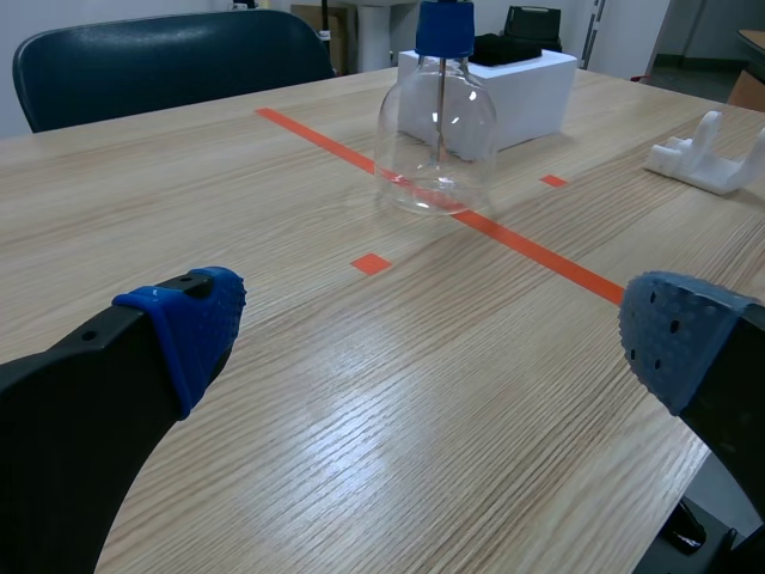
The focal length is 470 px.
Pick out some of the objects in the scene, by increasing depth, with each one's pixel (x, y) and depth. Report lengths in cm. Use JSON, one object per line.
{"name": "clear bottle with blue cap", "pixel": [435, 151], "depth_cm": 33.4}
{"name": "white plastic holder", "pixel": [693, 162], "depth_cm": 42.9}
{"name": "black cloth", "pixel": [490, 49], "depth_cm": 46.6}
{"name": "white box", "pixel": [530, 98], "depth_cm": 47.2}
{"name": "dark green chair", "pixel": [116, 69], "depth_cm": 57.2}

